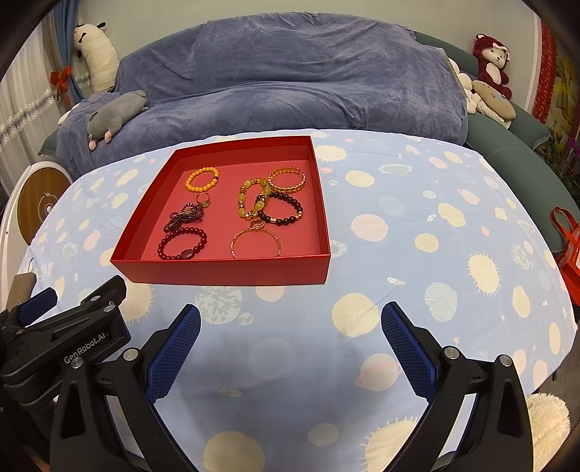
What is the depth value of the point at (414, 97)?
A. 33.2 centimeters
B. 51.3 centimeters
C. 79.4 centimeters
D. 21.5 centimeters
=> C.
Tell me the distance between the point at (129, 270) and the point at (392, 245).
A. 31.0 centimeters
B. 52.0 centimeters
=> A.
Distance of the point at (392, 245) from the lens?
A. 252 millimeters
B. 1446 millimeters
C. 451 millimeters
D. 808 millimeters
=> A.
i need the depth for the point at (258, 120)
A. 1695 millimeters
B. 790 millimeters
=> B.
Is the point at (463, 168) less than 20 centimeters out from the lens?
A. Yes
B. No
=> B.
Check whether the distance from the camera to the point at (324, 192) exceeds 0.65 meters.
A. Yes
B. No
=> B.
